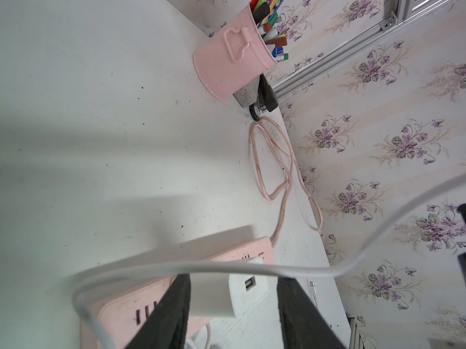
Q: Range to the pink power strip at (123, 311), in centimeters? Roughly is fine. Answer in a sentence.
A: The depth of the pink power strip at (123, 311) is 13 centimeters.
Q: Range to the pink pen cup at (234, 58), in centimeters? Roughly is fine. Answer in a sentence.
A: The depth of the pink pen cup at (234, 58) is 30 centimeters.
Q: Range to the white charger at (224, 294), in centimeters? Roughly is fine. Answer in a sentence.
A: The depth of the white charger at (224, 294) is 12 centimeters.
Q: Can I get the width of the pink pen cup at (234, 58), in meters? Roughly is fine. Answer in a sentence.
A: Edge to edge, the pink pen cup at (234, 58) spans 0.11 meters.
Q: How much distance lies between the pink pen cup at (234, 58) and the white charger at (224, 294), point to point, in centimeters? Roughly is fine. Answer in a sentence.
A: The distance from the pink pen cup at (234, 58) to the white charger at (224, 294) is 29 centimeters.
